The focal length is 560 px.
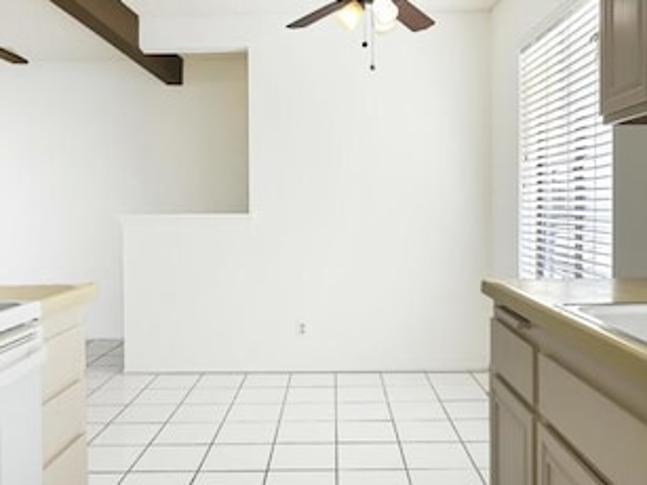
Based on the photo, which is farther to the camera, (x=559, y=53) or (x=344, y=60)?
(x=344, y=60)

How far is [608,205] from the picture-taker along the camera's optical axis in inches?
95.0

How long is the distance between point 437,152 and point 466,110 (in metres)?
0.36

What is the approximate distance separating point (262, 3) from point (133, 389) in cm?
270

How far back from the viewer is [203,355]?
13.4ft

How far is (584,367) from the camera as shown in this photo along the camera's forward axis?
42.6 inches

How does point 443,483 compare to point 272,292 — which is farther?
point 272,292

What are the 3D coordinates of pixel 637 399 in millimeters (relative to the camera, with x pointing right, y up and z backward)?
(497, -246, -898)

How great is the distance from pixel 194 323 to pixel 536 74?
2.79 meters

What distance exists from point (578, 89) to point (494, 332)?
1.53 metres

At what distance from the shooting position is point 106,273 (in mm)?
5038

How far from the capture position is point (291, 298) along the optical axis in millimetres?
4047

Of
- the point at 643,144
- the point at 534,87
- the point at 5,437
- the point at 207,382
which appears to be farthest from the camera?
the point at 207,382

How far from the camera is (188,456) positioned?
9.04 ft

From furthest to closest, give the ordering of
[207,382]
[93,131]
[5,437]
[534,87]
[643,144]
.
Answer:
[93,131] → [207,382] → [534,87] → [643,144] → [5,437]

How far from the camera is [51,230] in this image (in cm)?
500

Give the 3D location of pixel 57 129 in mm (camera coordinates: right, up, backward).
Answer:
(-2347, 1011, -4934)

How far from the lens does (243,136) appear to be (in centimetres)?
492

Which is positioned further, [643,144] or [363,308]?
[363,308]

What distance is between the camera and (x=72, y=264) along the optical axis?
5029 mm

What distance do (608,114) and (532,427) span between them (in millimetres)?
946

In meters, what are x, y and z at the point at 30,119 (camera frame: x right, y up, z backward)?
(-2.59, 1.10, -4.93)

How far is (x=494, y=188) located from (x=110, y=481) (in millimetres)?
2900
